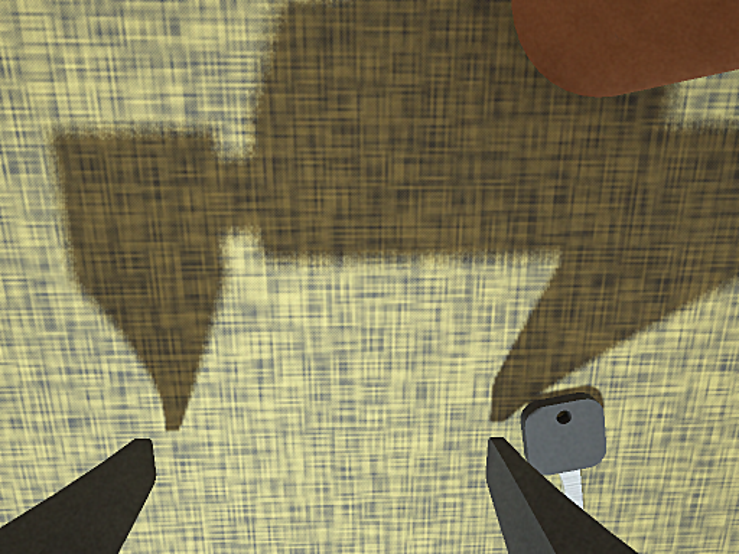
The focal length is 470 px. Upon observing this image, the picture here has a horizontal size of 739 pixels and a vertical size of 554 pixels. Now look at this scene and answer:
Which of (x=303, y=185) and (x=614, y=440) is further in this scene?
(x=614, y=440)

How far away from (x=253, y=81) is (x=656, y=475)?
0.15 meters

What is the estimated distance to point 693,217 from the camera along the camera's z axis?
0.11 metres

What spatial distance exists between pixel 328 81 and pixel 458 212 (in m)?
0.04

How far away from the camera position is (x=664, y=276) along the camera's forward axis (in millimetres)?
118

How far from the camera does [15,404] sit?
0.12m

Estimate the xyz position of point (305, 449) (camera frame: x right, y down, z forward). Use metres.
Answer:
(-0.017, 0.046, 0.126)

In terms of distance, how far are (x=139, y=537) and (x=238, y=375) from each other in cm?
5.7

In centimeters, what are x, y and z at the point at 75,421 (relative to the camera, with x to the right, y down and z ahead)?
(-7.5, 3.7, 12.2)

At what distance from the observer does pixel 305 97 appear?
10.4 cm

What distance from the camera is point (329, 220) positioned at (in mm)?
111

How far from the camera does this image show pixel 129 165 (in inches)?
4.19

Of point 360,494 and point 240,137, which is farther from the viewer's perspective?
point 360,494

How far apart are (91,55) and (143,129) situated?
0.057 ft

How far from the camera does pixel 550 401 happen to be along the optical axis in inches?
4.85

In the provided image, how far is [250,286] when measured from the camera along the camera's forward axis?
0.11m

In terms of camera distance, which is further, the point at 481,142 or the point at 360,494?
the point at 360,494

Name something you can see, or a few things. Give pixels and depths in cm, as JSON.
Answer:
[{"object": "key", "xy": [565, 439], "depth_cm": 12.4}]
